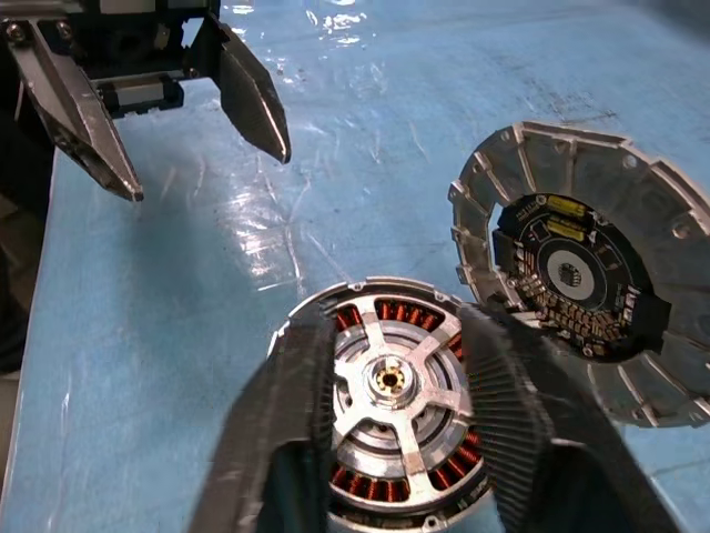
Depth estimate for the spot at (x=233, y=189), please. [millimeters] 265
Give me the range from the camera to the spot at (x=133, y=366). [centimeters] 19.0
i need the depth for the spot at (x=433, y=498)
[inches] 5.1
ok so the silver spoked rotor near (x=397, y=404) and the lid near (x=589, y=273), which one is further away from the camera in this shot silver spoked rotor
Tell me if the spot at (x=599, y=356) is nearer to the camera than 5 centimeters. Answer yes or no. no
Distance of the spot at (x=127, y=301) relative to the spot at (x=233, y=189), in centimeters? 9.2
